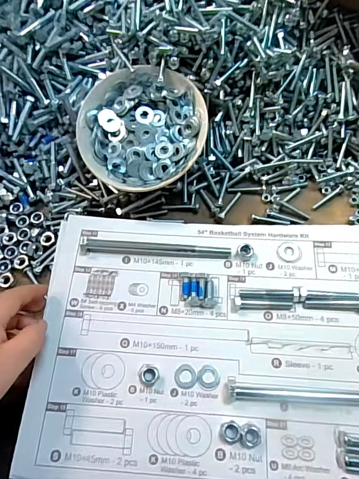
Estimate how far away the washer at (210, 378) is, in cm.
31.5
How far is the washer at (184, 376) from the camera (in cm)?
31.5
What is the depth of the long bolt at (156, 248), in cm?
36.1
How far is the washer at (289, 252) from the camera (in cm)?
35.7
